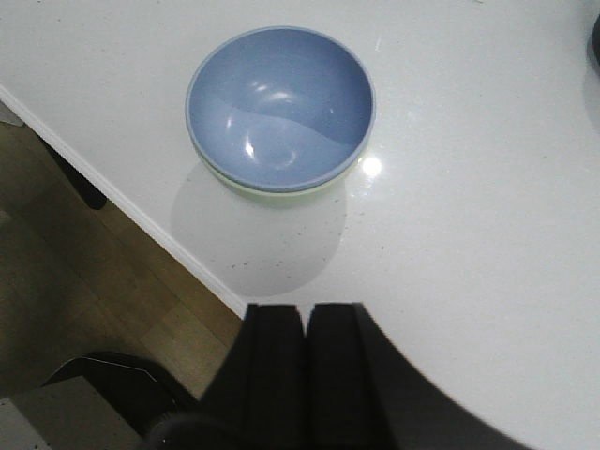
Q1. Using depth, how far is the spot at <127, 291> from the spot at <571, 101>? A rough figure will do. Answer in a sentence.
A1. The Euclidean distance from the spot at <127, 291> to the spot at <571, 101> measures 1.01 m.

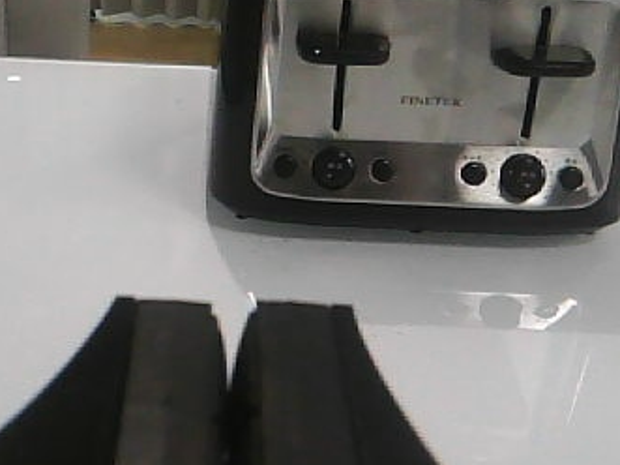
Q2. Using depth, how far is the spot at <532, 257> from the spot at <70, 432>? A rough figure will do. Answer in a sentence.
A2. The Euclidean distance from the spot at <532, 257> to the spot at <70, 432> measures 0.53 m.

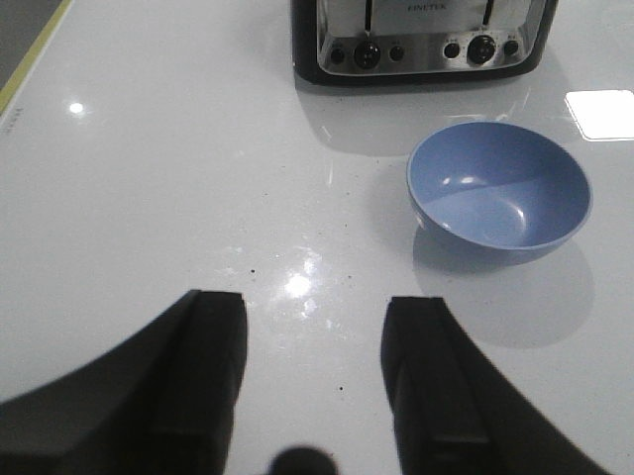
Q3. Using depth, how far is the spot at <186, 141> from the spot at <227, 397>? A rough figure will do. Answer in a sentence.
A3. The Euclidean distance from the spot at <186, 141> to the spot at <227, 397> measures 0.44 m.

